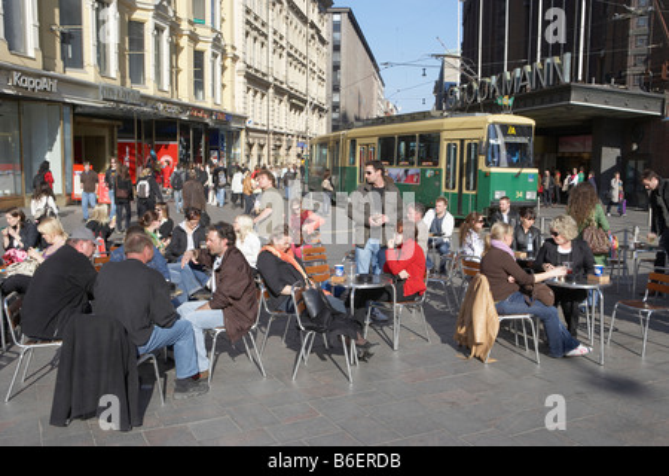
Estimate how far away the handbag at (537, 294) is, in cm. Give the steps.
Opposite edges: (524, 287), (554, 300)
Real size ≈ 34.5 cm
Size in the image = √((554 − 524)² + (300 − 287)²) = 33 px
Focal length ≈ 610 px
Depth = focal length × real size ÷ size in the image = 610 × 34.5 ÷ 33 = 637.7 cm
